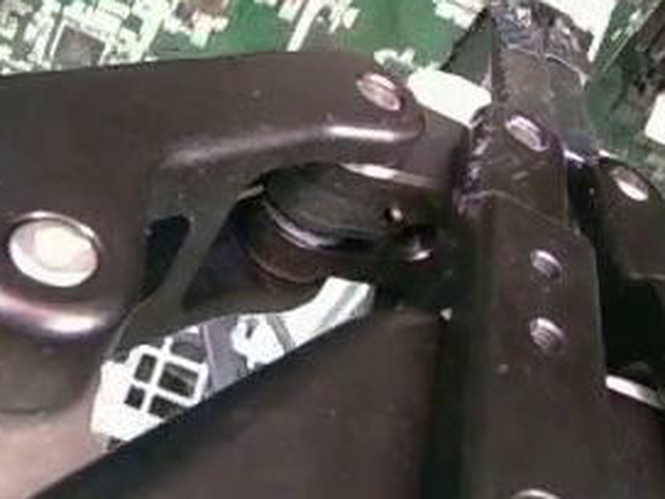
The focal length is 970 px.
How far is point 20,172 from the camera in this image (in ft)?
0.256

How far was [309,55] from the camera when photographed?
113 mm

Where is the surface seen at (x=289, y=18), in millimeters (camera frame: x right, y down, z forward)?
(-10, -55, 231)

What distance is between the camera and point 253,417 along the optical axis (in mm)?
72

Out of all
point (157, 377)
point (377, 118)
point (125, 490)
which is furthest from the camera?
point (157, 377)

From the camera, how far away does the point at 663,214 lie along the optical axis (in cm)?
12.1

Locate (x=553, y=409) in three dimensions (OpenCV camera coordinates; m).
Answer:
(0.017, 0.012, 0.075)

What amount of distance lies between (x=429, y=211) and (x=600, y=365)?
3.6cm

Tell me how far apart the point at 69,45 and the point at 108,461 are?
0.194 metres

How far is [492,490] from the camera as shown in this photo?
0.065 m

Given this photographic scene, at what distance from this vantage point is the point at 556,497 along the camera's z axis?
0.220 feet

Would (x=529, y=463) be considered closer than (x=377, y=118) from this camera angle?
Yes

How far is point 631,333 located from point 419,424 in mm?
33

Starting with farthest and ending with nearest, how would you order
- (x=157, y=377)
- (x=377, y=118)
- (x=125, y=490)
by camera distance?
(x=157, y=377)
(x=377, y=118)
(x=125, y=490)

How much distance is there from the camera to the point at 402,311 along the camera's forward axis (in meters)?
0.089

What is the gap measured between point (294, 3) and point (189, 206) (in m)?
0.145

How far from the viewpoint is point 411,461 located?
0.241ft

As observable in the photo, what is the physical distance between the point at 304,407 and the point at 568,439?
0.064ft

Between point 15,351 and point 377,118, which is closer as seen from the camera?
point 15,351

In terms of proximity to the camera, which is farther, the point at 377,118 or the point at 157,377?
the point at 157,377

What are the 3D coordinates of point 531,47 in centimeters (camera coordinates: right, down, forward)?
(3.1, -3.2, 14.8)

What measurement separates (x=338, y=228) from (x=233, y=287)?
0.013 meters

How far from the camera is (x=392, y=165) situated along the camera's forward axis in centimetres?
11.0
